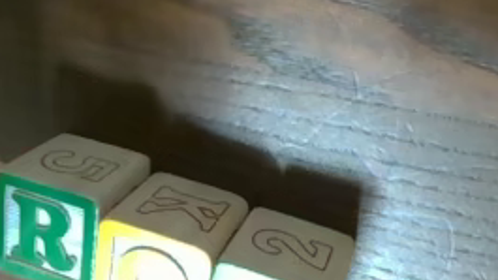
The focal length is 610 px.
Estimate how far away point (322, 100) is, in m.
0.158
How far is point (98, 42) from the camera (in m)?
0.169
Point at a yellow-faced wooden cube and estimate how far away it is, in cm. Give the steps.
Position in the image: (168, 228)
Opposite edges: (102, 222), (212, 276)
Span in the image = sqrt((212 - 102)**2 + (276 - 222)**2) = 123 px
Actual span ~ 3.0 cm
Distance from the camera = focal length * actual span / span in the image = 610 * 3.0 / 123 = 14.9 cm
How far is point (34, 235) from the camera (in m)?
0.155
